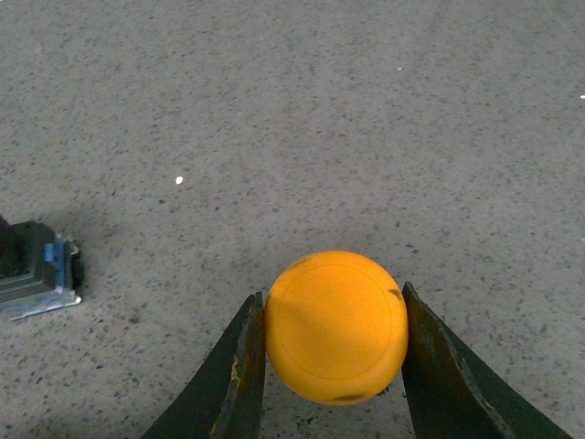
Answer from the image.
Operator: To pick up the yellow button near x=335, y=315, how wide is it across?
A: 33 mm
B: 70 mm
Robot: A: 33 mm
